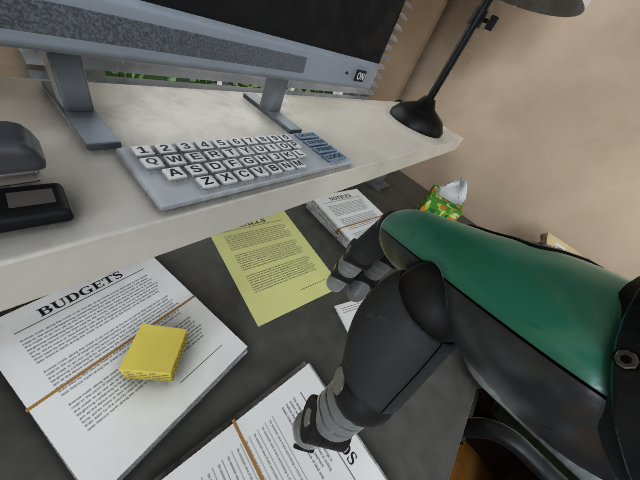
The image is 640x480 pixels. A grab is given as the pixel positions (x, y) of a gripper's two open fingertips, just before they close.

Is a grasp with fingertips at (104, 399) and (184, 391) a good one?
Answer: No

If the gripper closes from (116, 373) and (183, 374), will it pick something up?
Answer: Yes

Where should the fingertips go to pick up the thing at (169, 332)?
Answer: [[129, 340], [196, 342]]

